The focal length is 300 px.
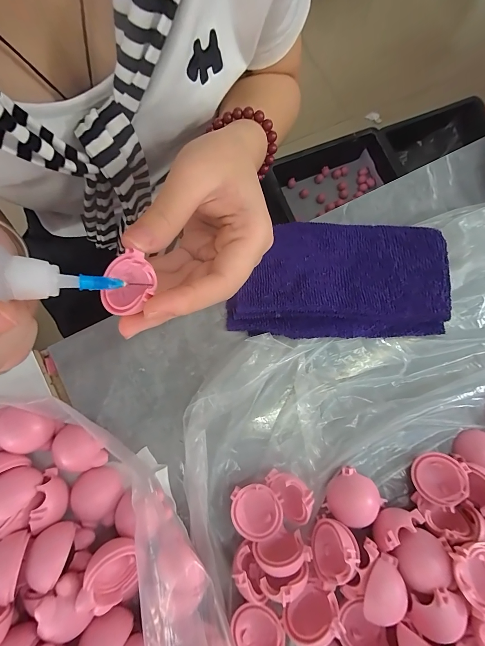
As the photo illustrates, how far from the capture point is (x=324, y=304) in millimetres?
199

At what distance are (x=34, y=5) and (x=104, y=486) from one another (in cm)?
27.6

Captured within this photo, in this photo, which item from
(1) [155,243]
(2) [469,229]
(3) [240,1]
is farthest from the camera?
(2) [469,229]

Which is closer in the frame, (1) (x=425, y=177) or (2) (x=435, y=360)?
(2) (x=435, y=360)

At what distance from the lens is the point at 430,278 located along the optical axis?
205 mm

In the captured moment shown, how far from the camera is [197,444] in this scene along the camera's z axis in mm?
174

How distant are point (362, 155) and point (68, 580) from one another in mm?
1268

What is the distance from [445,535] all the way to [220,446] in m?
0.135

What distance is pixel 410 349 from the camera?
212 millimetres

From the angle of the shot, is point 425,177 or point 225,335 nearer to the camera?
point 225,335

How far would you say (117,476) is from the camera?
7.18 inches

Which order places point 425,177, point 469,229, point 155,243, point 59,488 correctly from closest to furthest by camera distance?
1. point 155,243
2. point 59,488
3. point 469,229
4. point 425,177

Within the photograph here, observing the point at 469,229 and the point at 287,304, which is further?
the point at 469,229

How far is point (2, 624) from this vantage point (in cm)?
13.6

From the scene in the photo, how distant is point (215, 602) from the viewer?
0.495 feet

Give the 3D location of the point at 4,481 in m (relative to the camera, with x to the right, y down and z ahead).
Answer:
(-0.131, 0.087, 0.162)

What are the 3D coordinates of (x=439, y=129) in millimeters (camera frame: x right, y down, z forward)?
(705, -695, 1094)

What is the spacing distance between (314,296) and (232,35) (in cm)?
19.0

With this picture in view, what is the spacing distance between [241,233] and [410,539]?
0.192m

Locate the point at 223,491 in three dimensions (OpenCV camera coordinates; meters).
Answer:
(-0.013, 0.108, 0.190)

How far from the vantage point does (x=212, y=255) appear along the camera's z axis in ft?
0.572

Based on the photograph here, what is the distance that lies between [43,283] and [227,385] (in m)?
0.117

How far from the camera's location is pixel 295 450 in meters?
0.196
